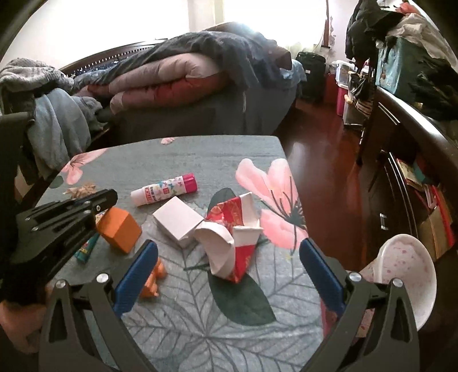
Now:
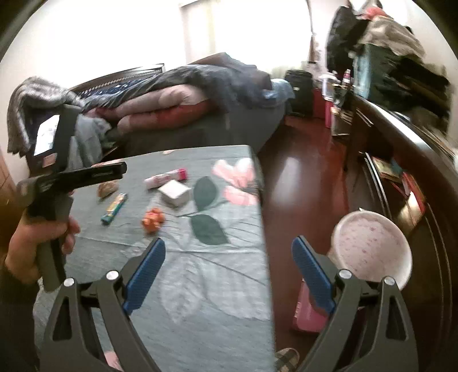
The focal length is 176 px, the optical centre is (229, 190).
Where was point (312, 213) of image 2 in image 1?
[325, 210]
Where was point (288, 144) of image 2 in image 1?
[296, 129]
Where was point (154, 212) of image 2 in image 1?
hidden
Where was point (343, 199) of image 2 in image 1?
[355, 195]
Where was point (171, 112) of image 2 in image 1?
[173, 86]
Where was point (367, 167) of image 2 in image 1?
[391, 169]
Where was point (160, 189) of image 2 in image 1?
[157, 217]
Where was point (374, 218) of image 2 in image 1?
[410, 242]
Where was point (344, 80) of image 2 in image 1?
[362, 69]
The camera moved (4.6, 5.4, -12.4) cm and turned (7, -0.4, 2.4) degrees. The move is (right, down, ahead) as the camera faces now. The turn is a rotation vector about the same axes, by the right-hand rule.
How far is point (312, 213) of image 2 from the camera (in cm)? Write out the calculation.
In image 1: (325, 210)
Lens distortion: too large to triangulate
Estimated depth ≈ 95.1 cm
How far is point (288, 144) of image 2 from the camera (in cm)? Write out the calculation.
In image 1: (296, 129)
Lens distortion: too large to triangulate
Estimated depth ≈ 168.1 cm
